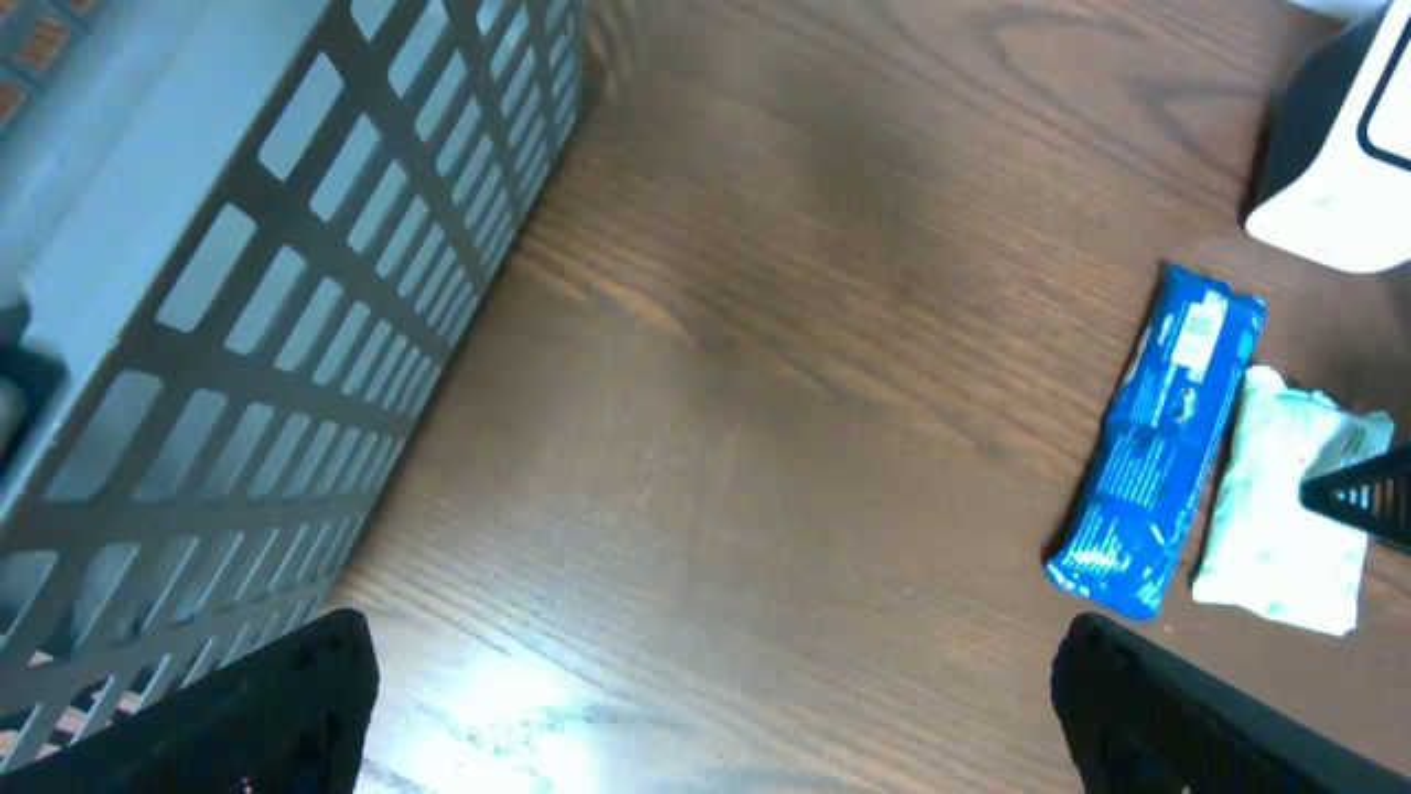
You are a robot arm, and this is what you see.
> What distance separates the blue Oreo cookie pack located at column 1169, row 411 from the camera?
14.7 in.
